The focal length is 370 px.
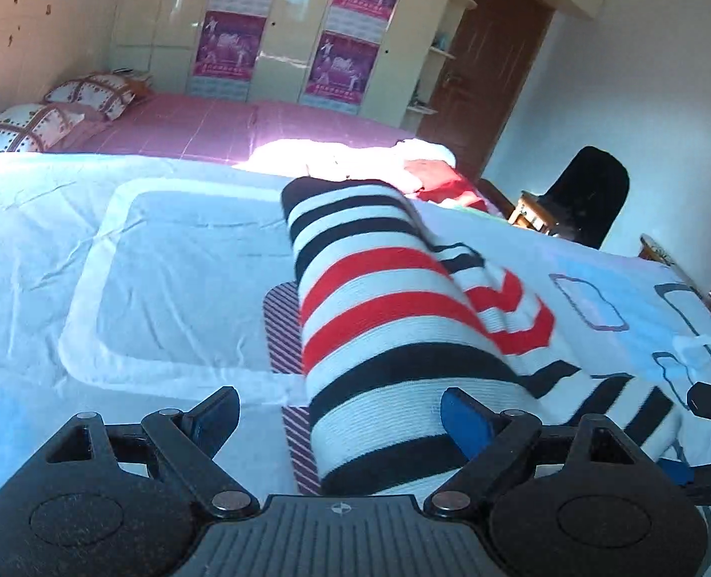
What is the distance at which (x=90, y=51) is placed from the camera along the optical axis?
4.432ft

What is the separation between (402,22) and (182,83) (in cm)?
147.5

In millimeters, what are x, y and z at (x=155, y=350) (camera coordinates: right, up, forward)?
(-121, -37, 202)

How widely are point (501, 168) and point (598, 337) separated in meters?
3.323

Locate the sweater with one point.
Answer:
(391, 318)

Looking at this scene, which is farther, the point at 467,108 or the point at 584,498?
the point at 467,108

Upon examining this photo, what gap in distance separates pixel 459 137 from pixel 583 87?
1278 millimetres

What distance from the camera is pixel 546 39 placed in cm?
259.6

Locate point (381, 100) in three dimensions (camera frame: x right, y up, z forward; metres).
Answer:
(0.185, 1.309, 2.372)

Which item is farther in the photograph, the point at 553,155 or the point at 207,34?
the point at 553,155

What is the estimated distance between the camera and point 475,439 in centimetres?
10.6

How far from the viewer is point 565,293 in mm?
459

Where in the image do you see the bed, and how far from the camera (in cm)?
[91,267], 22.9 cm

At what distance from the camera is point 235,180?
0.400 m

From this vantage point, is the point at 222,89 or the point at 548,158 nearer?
the point at 222,89

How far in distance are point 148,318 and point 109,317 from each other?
0.089 ft

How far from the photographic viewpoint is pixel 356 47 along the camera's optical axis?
6.828 feet

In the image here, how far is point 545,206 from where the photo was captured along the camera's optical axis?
2301mm

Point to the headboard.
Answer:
[16,36]

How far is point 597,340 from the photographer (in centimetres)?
39.8
